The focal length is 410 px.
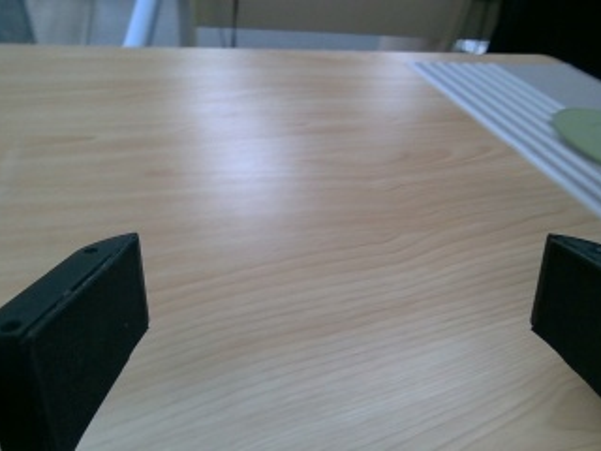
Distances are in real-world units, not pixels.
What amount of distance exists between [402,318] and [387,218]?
0.083m

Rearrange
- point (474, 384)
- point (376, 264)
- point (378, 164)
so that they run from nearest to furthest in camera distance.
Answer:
point (474, 384) < point (376, 264) < point (378, 164)

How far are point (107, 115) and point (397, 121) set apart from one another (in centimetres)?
26.3

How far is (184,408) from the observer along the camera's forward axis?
0.171 m

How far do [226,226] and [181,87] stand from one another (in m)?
0.203

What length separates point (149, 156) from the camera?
300 mm

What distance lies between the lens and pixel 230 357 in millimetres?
191

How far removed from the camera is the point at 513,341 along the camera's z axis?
0.720 feet

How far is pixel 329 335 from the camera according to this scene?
20.7 centimetres

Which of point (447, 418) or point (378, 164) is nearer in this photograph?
point (447, 418)

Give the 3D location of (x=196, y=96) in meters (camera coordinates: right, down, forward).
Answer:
(-0.098, -0.120, 0.382)

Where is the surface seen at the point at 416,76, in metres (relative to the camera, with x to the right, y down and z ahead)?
(0.143, -0.185, 0.502)

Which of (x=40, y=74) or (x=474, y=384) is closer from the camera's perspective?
(x=474, y=384)

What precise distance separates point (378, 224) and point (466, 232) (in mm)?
64

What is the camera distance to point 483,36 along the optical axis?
6.197ft

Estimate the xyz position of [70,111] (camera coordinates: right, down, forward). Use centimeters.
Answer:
(-18.8, -9.3, 33.3)

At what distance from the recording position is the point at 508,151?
1.264ft

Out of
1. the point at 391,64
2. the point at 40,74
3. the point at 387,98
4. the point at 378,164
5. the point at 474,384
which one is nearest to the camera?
the point at 474,384

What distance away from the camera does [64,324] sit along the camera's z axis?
63 millimetres

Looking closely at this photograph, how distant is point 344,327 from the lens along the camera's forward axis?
0.695 feet

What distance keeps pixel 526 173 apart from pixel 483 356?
0.214 metres

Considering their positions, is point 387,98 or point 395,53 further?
point 395,53

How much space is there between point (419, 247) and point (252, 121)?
0.187m
